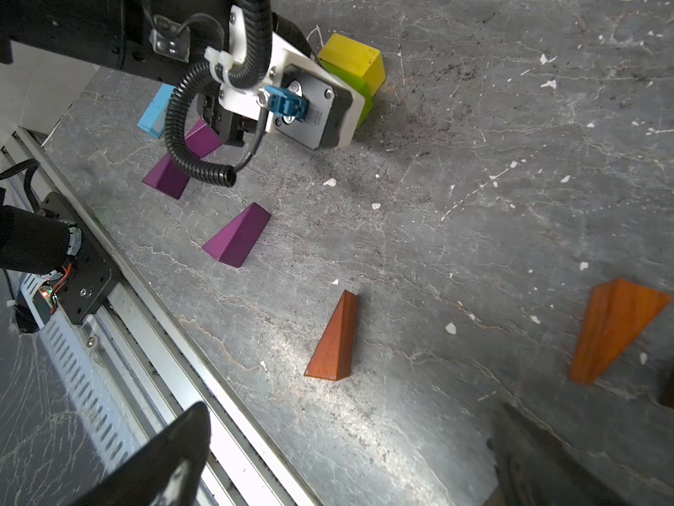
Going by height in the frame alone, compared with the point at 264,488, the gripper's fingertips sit higher.
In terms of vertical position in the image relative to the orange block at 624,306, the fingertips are further down.
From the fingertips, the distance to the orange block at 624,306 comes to 16.3 cm.
